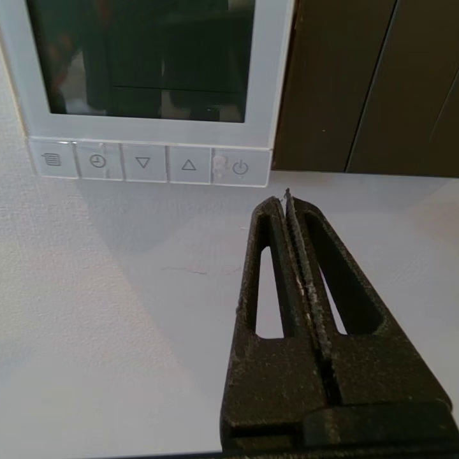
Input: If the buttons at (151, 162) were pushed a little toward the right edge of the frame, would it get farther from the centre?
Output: no
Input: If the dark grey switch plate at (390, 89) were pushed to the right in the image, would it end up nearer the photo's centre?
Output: no
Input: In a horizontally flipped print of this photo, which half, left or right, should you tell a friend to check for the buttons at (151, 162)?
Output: right
